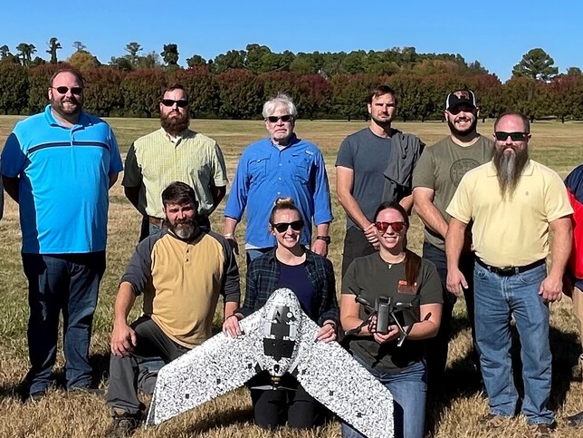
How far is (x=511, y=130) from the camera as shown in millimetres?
5066

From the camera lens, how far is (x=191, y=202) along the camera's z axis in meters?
5.45

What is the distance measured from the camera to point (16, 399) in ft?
19.5

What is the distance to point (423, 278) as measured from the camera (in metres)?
5.17

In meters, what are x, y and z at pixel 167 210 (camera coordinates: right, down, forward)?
(-0.89, -0.06, 5.44)

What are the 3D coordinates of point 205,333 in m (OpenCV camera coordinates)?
(-0.65, 0.87, 5.70)

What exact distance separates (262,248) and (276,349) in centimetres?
126

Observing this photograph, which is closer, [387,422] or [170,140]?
[387,422]

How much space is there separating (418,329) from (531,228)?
107 centimetres

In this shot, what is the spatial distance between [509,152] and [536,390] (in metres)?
1.75

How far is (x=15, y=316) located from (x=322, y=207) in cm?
401

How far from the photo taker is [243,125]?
72.1m

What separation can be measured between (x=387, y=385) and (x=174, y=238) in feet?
6.22

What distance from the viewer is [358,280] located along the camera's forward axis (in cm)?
523

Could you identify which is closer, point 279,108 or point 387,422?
point 387,422

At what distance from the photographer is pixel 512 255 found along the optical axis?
515 cm

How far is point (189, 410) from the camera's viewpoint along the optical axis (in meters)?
5.41

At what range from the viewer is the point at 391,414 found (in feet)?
16.2

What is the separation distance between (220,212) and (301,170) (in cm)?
1228

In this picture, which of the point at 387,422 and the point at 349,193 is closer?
the point at 387,422

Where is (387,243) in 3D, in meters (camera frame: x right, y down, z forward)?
(0.66, 0.17, 5.10)
